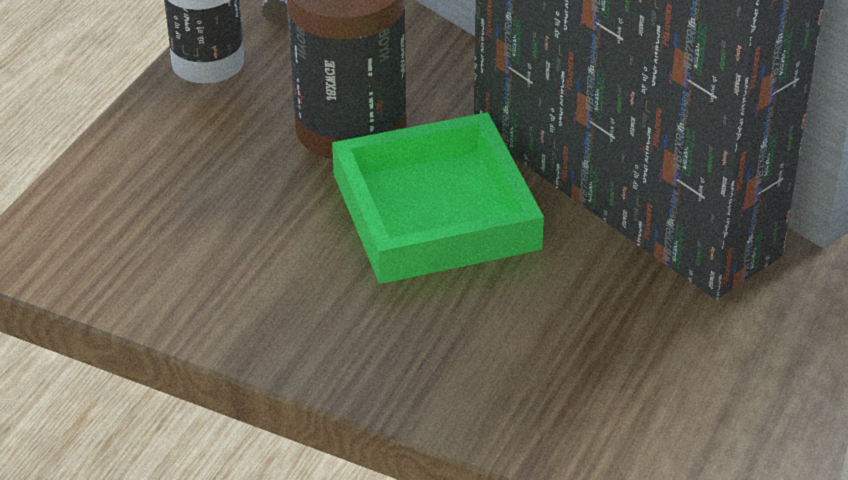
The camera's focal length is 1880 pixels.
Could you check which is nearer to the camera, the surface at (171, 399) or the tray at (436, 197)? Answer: the tray at (436, 197)
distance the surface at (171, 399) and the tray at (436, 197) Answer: 1214mm
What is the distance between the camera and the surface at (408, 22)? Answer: 1138mm
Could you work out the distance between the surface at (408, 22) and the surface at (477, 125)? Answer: 135mm
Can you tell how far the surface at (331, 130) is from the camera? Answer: 1028mm
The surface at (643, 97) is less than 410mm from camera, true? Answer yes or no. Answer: no
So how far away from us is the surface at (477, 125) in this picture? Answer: 1029mm
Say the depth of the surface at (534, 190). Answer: 1021mm
